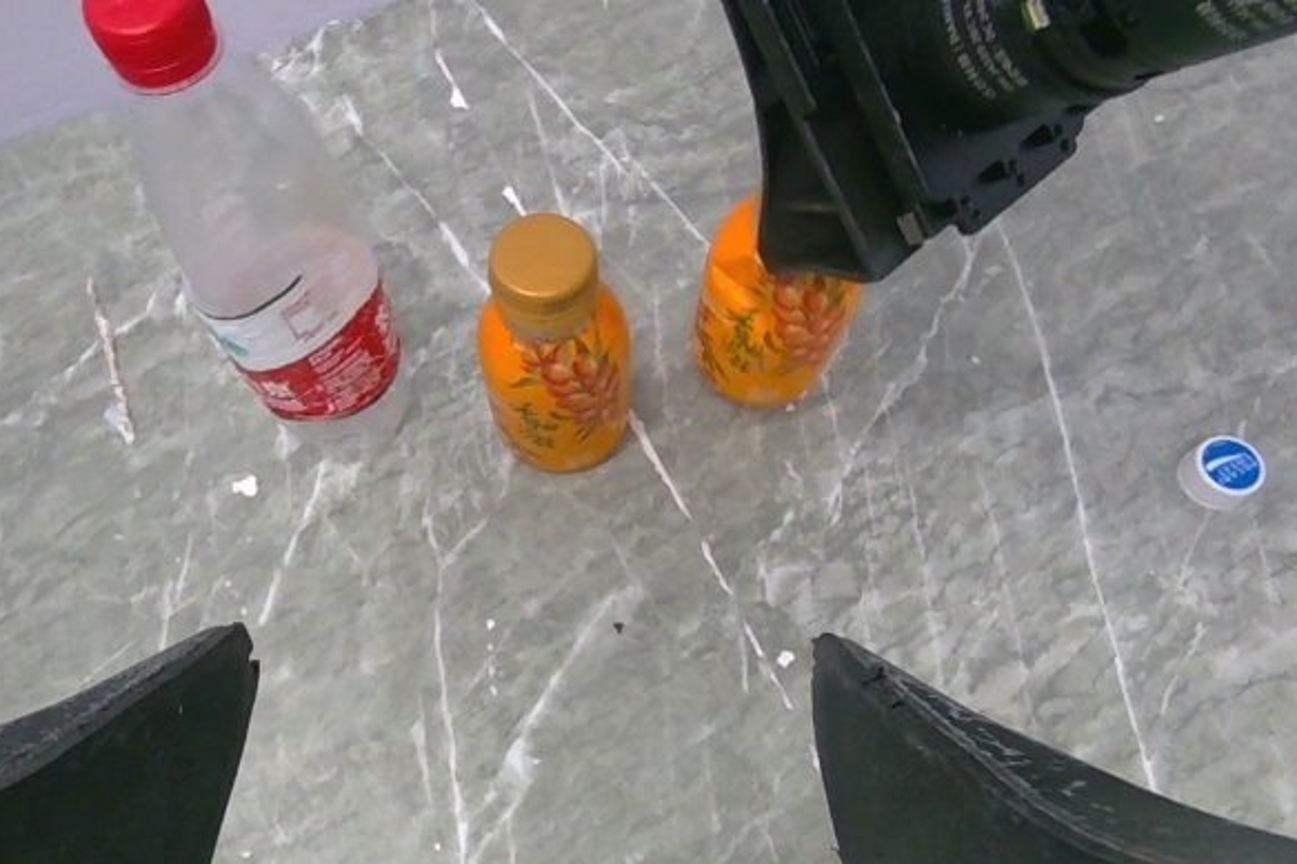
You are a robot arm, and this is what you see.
**Question:** With the gripper opened to 4 inches, will the orange bottle at x=556, y=338 fit between the fingers?
A: No
B: Yes
**Answer:** B: Yes

**Question:** Camera-wise, the red cap or the orange bottle at x=556, y=338, which is closer?
A: the orange bottle
B: the red cap
**Answer:** B: the red cap

**Question:** Find the distance between the orange bottle at x=556, y=338 and the red cap at x=152, y=56.
A: 6.4 inches
B: 2.9 inches
**Answer:** A: 6.4 inches

